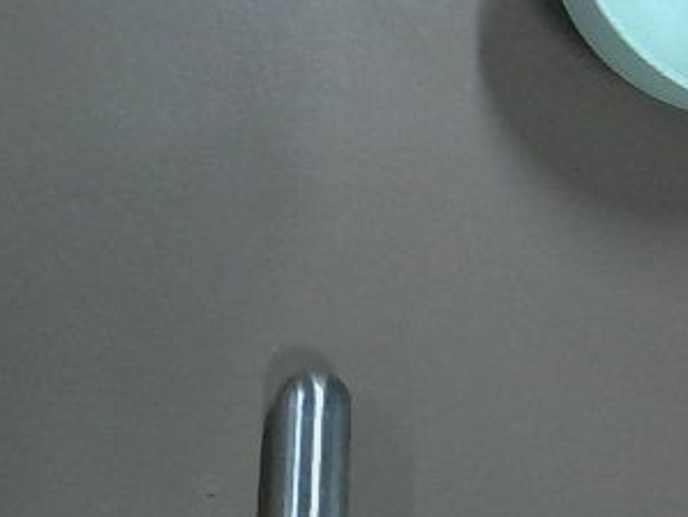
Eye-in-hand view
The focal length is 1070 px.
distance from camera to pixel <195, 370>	0.344 metres
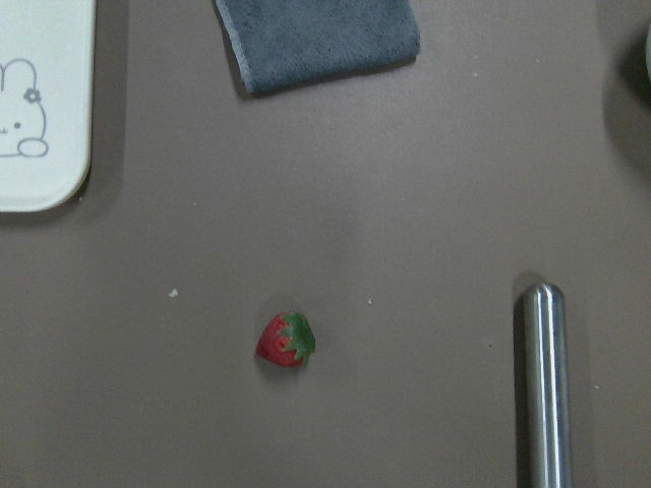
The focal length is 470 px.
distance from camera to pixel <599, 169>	0.321 metres
